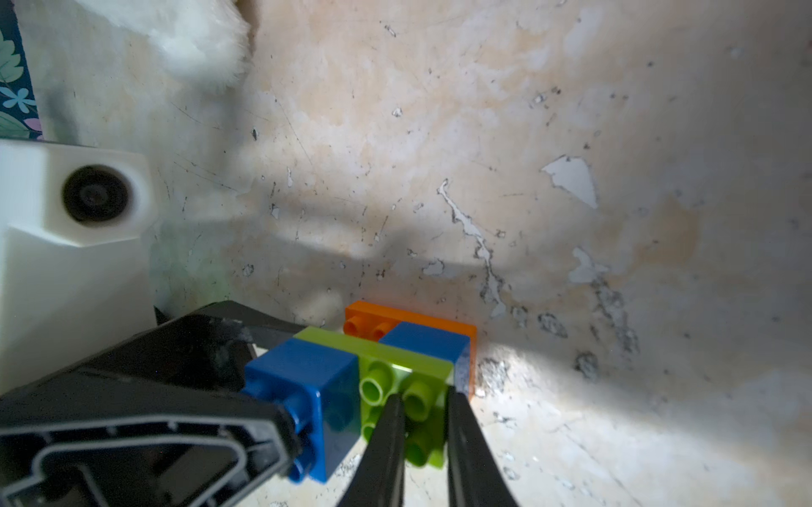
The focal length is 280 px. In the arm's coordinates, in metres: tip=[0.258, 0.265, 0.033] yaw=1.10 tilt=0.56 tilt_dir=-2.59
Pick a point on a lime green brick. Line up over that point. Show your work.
Lime green brick: at (410, 374)
Going straight down, the gripper lands at: (419, 409)
Gap right in the image ≈ 0.000 m
Gap up in the image ≈ 0.015 m
Image right, in the arm's axes = (cos(yaw), sin(yaw)) = (cos(1.10), sin(1.10)) = (0.454, 0.891)
Image up, in the arm's axes = (-sin(yaw), cos(yaw)) = (-0.891, 0.454)
Move = gap right * image right + gap up * image up = 0.000 * (0.454, 0.891) + 0.015 * (-0.891, 0.454) = (-0.013, 0.007) m
Target = tip + move = (0.258, 0.265) + (-0.013, 0.007) = (0.245, 0.272) m
Distance to move = sqrt((-0.013)^2 + 0.007^2) = 0.015 m
Already lined up (within 0.02 m)? 0.015 < 0.02, so yes
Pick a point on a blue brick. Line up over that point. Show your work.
Blue brick: at (303, 375)
Going straight down, the gripper lands at: (419, 409)
Gap right in the image ≈ -0.031 m
Gap up in the image ≈ 0.014 m
Image right, in the arm's axes = (cos(yaw), sin(yaw)) = (cos(1.10), sin(1.10)) = (0.454, 0.891)
Image up, in the arm's axes = (-sin(yaw), cos(yaw)) = (-0.891, 0.454)
Move = gap right * image right + gap up * image up = -0.031 * (0.454, 0.891) + 0.014 * (-0.891, 0.454) = (-0.027, -0.021) m
Target = tip + move = (0.258, 0.265) + (-0.027, -0.021) = (0.231, 0.244) m
Distance to move = sqrt((-0.027)^2 + (-0.021)^2) = 0.034 m
Already lined up (within 0.02 m)? 0.034 >= 0.02, so no
